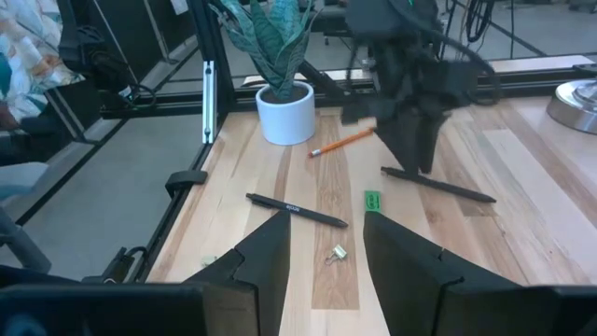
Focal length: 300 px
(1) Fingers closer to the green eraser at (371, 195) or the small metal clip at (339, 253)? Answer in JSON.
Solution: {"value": "small metal clip"}
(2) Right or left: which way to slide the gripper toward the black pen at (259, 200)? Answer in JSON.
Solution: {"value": "left"}
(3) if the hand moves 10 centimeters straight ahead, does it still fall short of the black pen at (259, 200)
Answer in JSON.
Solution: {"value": true}
